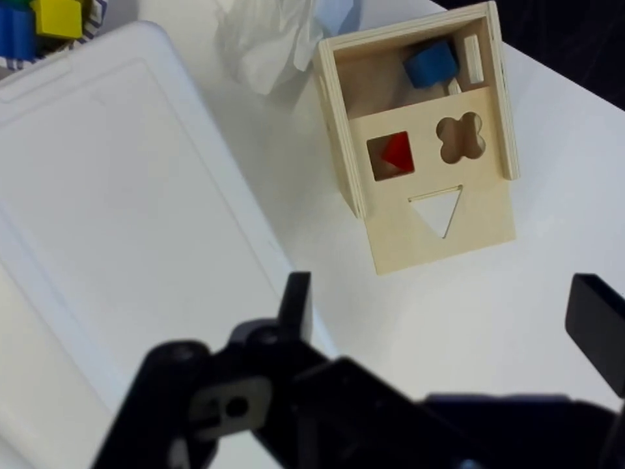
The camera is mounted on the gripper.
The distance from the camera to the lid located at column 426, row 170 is 389 millimeters.
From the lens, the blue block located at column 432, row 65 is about 430 millimeters away.
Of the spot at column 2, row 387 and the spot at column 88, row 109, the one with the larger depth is the spot at column 2, row 387.
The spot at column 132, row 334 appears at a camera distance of 420 millimeters.
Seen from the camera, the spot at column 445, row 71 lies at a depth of 434 millimeters.
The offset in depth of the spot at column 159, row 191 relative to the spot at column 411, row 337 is -168 millimeters.
